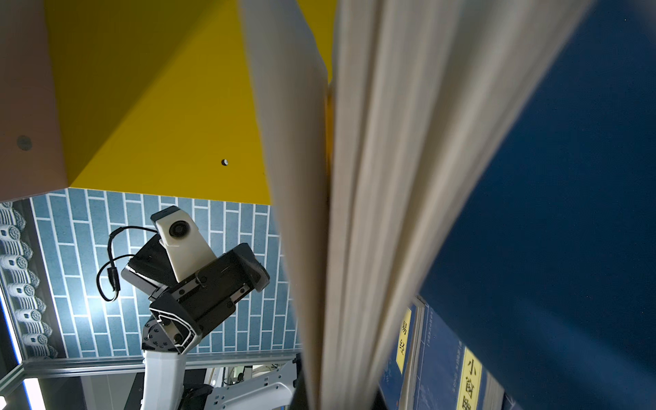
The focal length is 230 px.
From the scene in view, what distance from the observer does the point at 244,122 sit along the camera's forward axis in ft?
0.731

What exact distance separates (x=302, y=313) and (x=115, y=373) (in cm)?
103.1

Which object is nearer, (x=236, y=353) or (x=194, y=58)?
(x=194, y=58)

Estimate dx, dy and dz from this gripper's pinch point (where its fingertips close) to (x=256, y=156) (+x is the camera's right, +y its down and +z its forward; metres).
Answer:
(-0.077, -0.105, 0.139)

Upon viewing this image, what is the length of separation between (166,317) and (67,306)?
70.0cm

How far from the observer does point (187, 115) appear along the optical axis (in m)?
0.212

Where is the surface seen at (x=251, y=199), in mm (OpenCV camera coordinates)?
(-86, -15, 243)

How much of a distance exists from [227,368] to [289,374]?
60.0 centimetres

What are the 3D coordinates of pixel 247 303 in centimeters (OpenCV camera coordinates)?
(-28.4, 27.6, 76.5)

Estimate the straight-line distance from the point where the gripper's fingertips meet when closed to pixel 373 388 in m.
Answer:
0.029

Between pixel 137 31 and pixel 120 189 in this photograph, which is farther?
pixel 120 189

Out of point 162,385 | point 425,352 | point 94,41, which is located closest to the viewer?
point 94,41

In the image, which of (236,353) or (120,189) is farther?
(236,353)

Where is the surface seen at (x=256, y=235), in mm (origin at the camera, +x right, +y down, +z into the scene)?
(-237, 61, 708)

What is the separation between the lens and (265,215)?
2.282ft

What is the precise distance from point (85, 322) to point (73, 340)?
0.070 metres

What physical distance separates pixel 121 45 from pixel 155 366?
1.282 ft

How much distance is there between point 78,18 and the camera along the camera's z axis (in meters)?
0.179

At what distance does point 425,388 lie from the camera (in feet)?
1.034

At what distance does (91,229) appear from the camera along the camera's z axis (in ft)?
2.018

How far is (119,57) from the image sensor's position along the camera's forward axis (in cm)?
19.1

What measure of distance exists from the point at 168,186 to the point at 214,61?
117mm

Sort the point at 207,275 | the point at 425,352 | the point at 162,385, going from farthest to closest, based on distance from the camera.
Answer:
the point at 162,385 → the point at 425,352 → the point at 207,275

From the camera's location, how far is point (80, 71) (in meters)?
0.188

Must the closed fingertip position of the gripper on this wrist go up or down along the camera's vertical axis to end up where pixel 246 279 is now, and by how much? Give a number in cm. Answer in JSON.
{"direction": "down", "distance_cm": 3.1}

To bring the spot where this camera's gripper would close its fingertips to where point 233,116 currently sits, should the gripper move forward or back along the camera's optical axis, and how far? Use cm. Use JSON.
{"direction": "forward", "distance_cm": 12.5}

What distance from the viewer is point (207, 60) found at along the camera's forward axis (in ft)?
0.667
